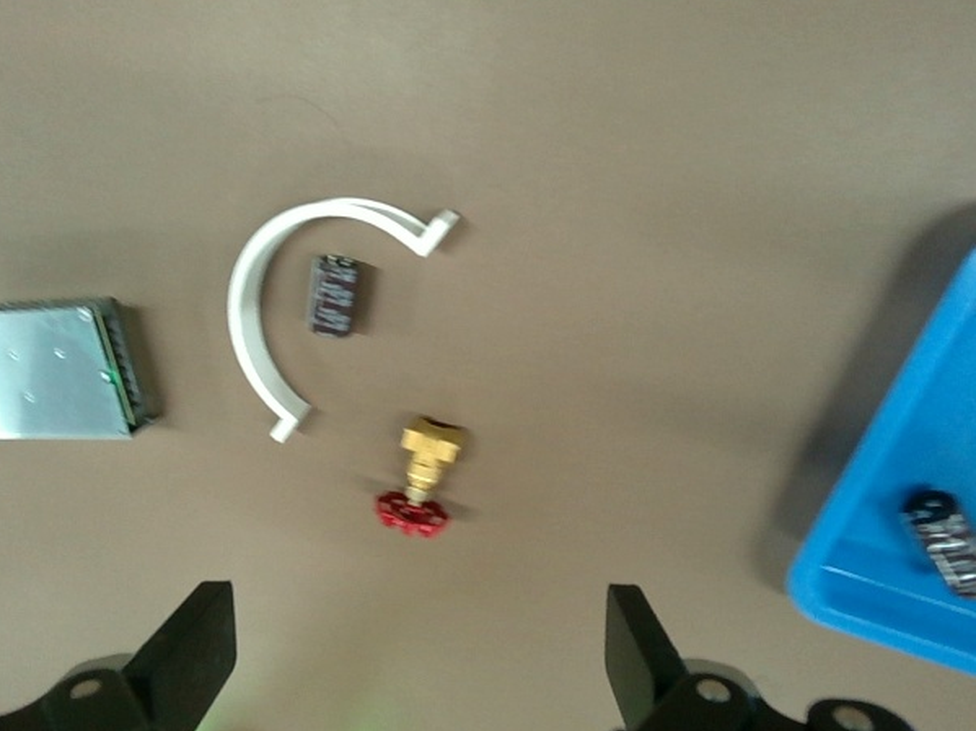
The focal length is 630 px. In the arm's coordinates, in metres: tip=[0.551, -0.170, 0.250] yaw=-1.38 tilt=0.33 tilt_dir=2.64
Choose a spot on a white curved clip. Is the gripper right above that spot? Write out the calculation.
White curved clip: at (419, 235)
Spot straight below the gripper: (529, 345)
Offset right in the picture ≈ -0.063 m
Offset up in the picture ≈ 0.071 m
Picture right, in the arm's axes = (cos(yaw), sin(yaw)) = (cos(-1.38), sin(-1.38)) = (0.190, -0.982)
Picture up, in the arm's axes = (-sin(yaw), cos(yaw)) = (0.982, 0.190)
Move = offset right * picture right + offset up * picture up = -0.063 * (0.190, -0.982) + 0.071 * (0.982, 0.190) = (0.058, 0.075) m
Goal = tip + move = (0.551, -0.170) + (0.058, 0.075) = (0.609, -0.095) m
Distance to move = sqrt(0.058^2 + 0.075^2) = 0.095 m
Lined up (within 0.02 m)? 0.095 >= 0.02, so no
